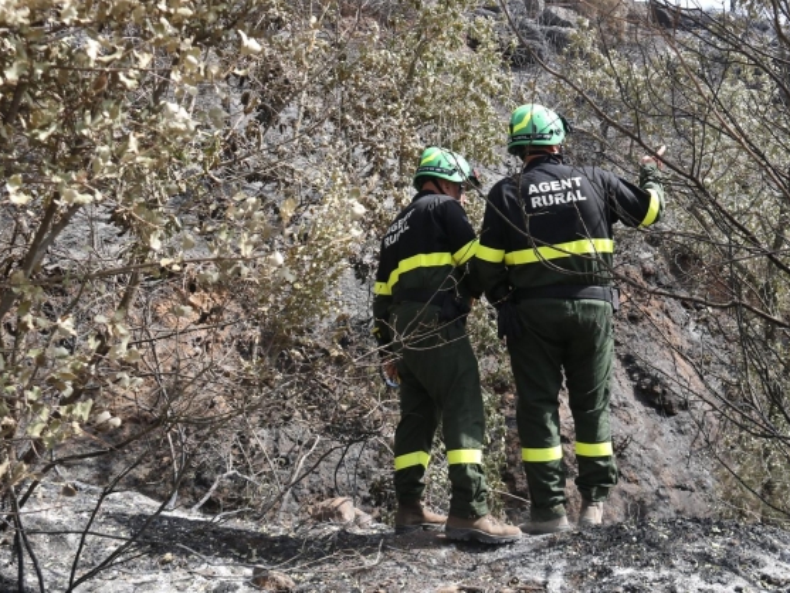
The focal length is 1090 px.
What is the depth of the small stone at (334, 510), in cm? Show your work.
Opposite edges: (309, 512), (359, 512)
Actual span: about 29.0 cm
Span in the image = 359 - 309 = 50 px
Distance from the camera = focal length * actual span / span in the image = 1090 * 29.0 / 50 = 632.2 cm
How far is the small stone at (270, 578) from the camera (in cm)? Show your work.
Opposite edges: (251, 575), (295, 587)
Actual span: about 19.0 cm
Span in the image = sqrt((295 - 251)^2 + (587 - 575)^2) = 46 px
Distance from the camera = focal length * actual span / span in the image = 1090 * 19.0 / 46 = 450.2 cm
